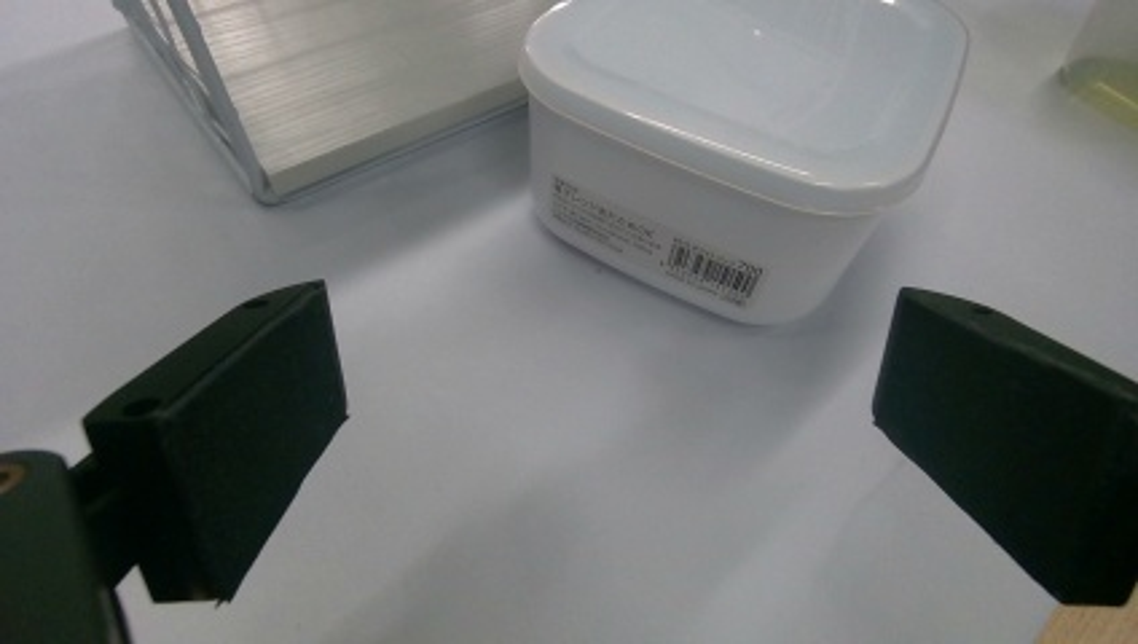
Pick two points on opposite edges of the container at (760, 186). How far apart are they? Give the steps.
Real span ≈ 10.6 cm
Edges: (532, 162), (927, 162)
Span in the image = 927 - 532 = 395 px
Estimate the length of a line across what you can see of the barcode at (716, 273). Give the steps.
Real span ≈ 2.6 cm
Edges: (668, 256), (751, 286)
Span in the image = √((751 - 668)² + (286 - 256)²) = 88 px
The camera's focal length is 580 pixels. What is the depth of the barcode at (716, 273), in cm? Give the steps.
Depth = focal length × real span / span in the image = 580 × 2.6 / 88 = 17.1 cm
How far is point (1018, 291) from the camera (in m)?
0.203
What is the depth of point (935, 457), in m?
0.087
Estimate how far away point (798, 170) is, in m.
0.136
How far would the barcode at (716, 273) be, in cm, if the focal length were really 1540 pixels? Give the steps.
Depth = focal length × real span / span in the image = 1540 × 2.6 / 88 = 45.5 cm
